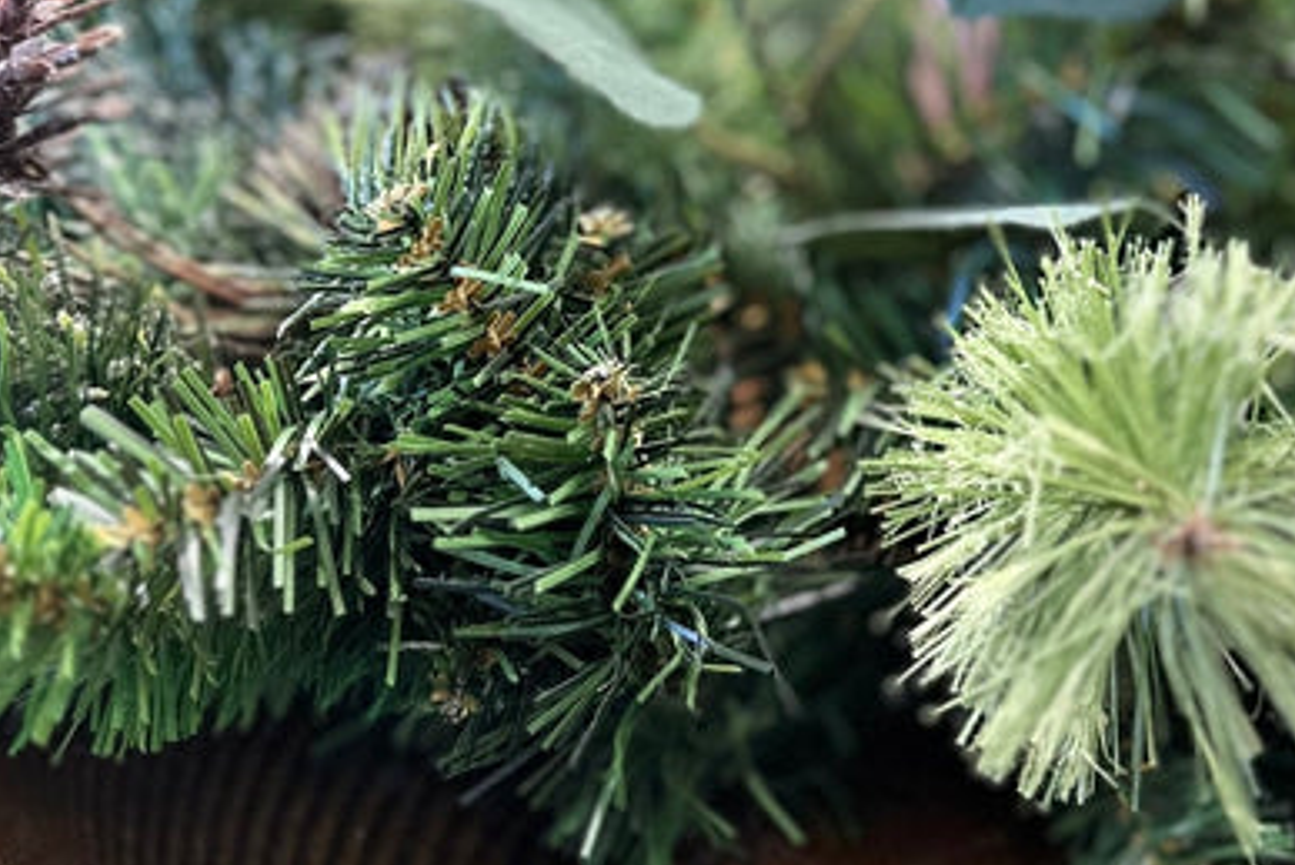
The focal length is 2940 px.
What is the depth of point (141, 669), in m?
0.393
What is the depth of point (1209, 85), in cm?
54.7
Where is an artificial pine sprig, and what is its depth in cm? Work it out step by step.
Pixel: (1136, 532)
Edges: (1043, 272), (1256, 839)
Apparent span = √((1256 - 1043)² + (839 - 272)²) = 606 px
True span ≈ 7.8 cm
Distance = focal length · true span / apparent span = 2940 · 7.8 / 606 = 37.8 cm
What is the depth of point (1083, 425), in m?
0.381
